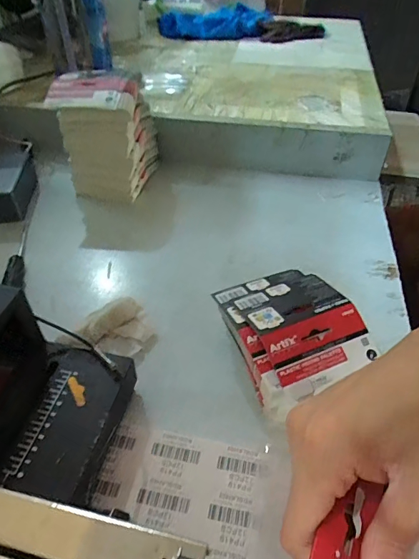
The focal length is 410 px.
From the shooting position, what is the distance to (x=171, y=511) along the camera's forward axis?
33.1 cm

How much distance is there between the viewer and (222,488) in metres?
0.343

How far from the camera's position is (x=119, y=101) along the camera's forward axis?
22.47 inches

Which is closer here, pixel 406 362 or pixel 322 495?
pixel 322 495

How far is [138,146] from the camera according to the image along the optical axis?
620 millimetres

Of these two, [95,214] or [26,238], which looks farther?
[95,214]

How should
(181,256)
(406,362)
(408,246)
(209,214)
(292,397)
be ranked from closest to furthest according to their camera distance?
(406,362)
(292,397)
(181,256)
(209,214)
(408,246)

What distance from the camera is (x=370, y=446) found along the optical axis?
167 millimetres

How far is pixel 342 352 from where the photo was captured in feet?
1.201

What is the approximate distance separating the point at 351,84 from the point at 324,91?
90mm

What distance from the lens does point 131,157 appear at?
23.89 inches

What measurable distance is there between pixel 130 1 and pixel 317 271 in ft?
2.950

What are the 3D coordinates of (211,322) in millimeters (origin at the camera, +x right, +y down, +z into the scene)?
(2, 51, 482)

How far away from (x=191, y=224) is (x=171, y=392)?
264mm

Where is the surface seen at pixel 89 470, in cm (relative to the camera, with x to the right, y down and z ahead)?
(-9.0, 14.2, 30.6)

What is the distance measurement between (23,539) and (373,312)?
41.1 centimetres

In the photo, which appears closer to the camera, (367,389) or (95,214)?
(367,389)

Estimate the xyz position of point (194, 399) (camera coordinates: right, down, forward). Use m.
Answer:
(-0.015, 0.119, 0.407)

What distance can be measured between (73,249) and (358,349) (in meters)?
0.396

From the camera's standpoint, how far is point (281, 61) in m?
1.032

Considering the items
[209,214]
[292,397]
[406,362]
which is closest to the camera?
[406,362]

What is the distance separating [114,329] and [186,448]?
0.497 feet

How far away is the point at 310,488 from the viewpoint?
16.9cm
